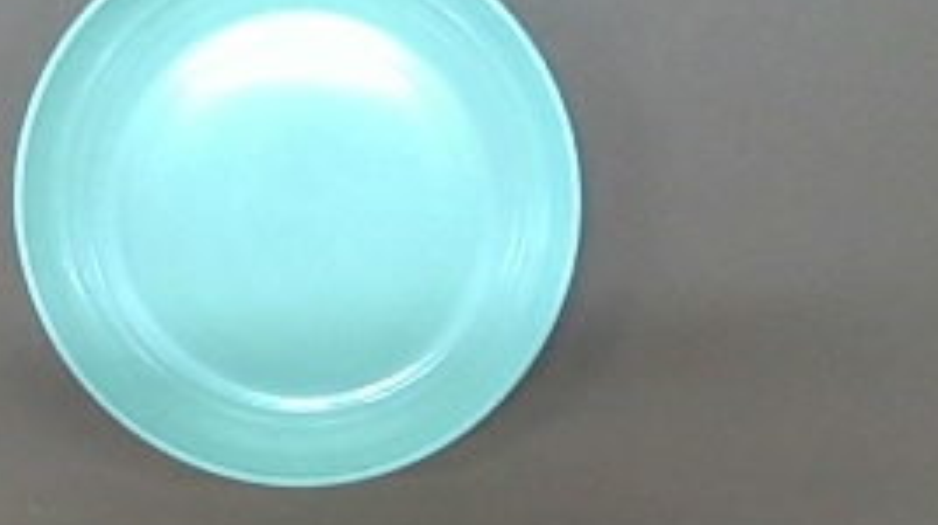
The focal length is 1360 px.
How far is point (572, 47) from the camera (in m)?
0.479
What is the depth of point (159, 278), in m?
0.496
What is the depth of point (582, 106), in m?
0.483
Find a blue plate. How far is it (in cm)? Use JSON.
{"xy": [295, 180], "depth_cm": 48.8}
